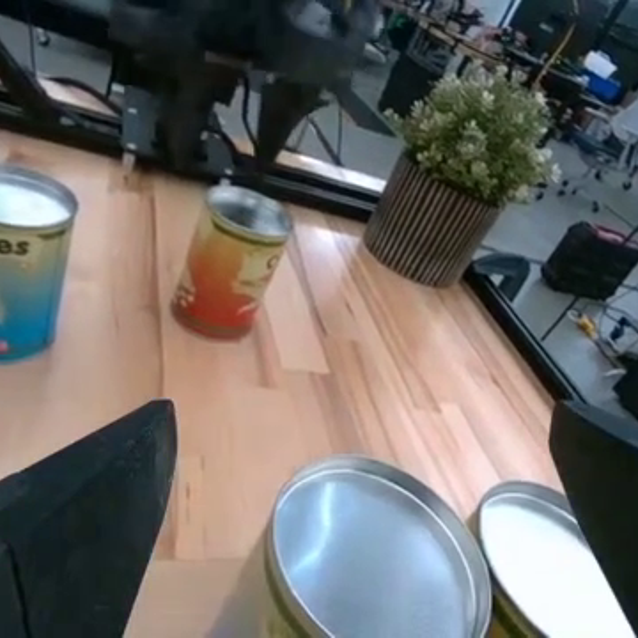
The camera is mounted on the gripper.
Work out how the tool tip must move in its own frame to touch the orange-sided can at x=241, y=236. Using the gripper's own axes, the move from the fingertips to the orange-sided can at x=241, y=236 is 64 mm left, 27 mm down and 291 mm forward.
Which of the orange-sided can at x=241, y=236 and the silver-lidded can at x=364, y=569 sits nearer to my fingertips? Comparing the orange-sided can at x=241, y=236 with the silver-lidded can at x=364, y=569, the fingertips are nearer to the silver-lidded can.
